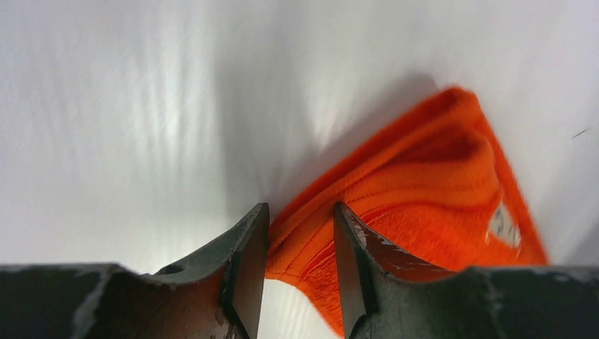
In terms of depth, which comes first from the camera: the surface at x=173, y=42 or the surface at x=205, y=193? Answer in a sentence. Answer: The surface at x=173, y=42 is the nearer one.
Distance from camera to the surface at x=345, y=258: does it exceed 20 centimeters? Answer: nope
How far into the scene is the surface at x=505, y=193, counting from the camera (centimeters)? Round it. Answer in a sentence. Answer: The surface at x=505, y=193 sits about 17 centimeters away.
